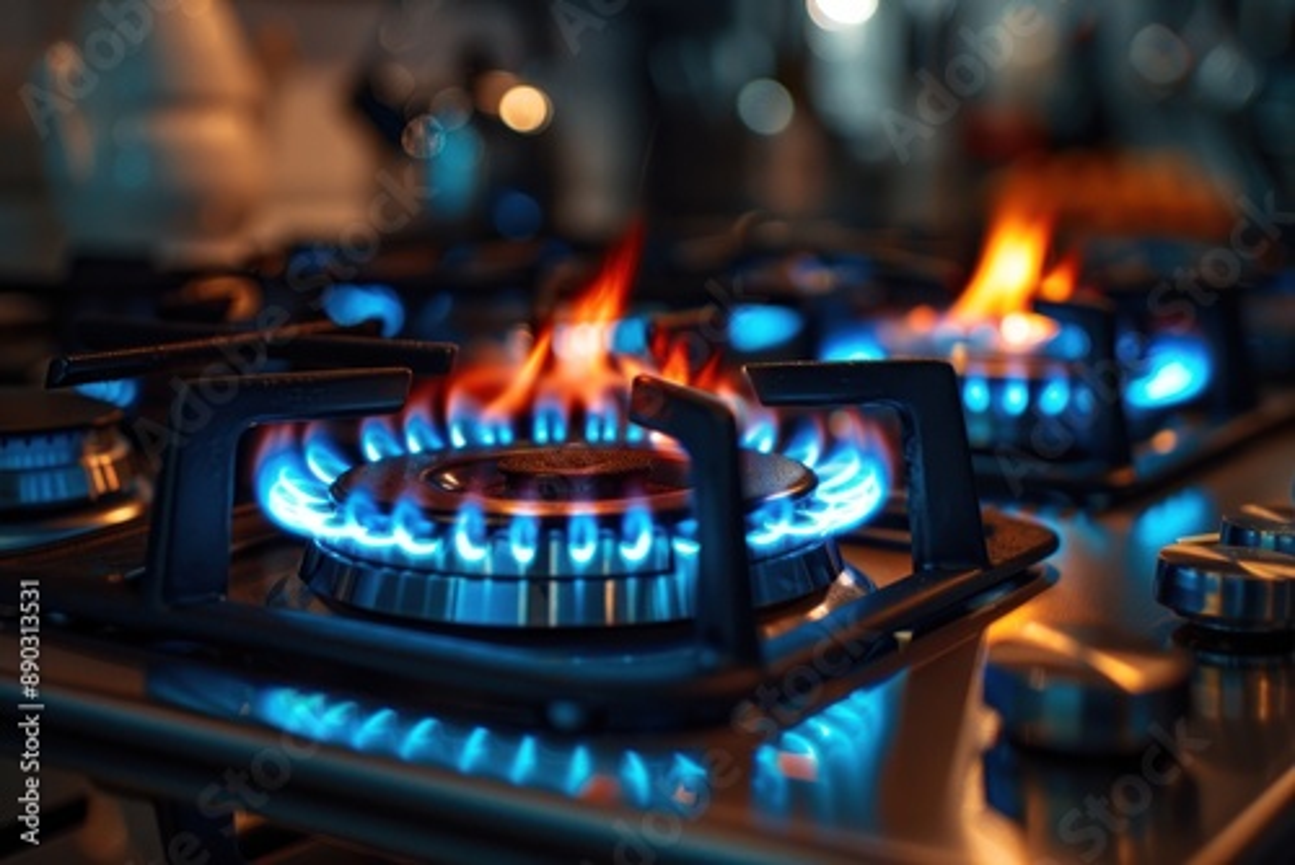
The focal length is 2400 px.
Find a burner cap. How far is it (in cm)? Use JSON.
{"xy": [545, 539], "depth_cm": 41.8}
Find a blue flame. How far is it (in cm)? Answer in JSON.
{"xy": [578, 534], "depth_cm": 41.7}
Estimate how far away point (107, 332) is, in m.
0.561
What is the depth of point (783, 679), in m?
0.408
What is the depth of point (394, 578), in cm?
42.4
